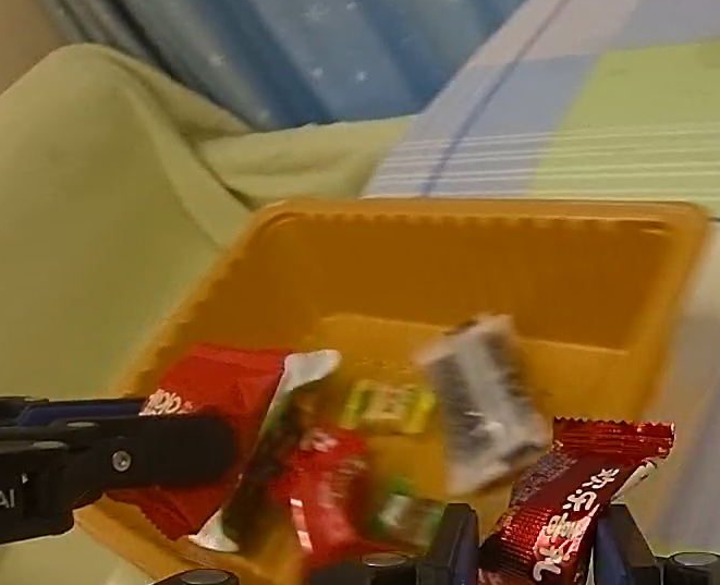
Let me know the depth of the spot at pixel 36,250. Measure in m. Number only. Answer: 1.182
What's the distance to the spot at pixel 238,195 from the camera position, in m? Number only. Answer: 1.327
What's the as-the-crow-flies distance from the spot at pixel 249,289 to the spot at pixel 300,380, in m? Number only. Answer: 0.074
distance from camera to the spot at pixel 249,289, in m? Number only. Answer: 0.456
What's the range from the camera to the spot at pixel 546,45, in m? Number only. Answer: 0.596
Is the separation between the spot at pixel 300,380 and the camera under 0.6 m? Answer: yes
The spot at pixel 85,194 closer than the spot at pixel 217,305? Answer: no
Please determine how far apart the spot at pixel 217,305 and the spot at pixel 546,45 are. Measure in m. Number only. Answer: 0.331
